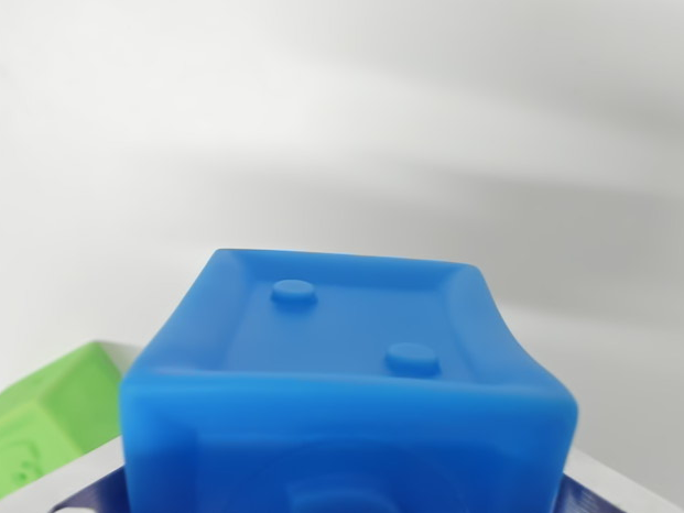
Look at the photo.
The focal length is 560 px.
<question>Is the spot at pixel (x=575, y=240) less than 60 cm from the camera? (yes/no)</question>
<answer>Yes</answer>
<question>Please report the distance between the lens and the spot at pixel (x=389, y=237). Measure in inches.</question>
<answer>Around 9.4 in.</answer>
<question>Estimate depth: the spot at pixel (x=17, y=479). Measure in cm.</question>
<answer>About 22.1 cm.</answer>
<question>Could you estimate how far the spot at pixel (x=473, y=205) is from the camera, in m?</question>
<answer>Roughly 0.233 m from the viewpoint.</answer>
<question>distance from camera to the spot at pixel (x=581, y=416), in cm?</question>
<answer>Approximately 26.1 cm.</answer>
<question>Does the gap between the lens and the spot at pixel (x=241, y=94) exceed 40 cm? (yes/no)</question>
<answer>No</answer>
